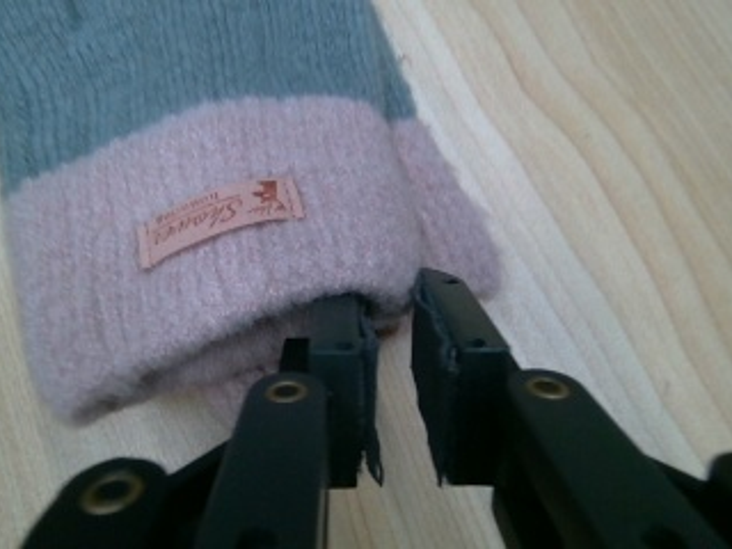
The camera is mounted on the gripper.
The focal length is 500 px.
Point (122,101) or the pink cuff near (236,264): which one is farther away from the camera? point (122,101)
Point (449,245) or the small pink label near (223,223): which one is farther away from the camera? point (449,245)
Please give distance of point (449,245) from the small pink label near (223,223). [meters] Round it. 0.07
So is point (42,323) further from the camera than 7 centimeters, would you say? Yes
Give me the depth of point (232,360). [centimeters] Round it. 10
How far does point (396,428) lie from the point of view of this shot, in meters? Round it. 0.13
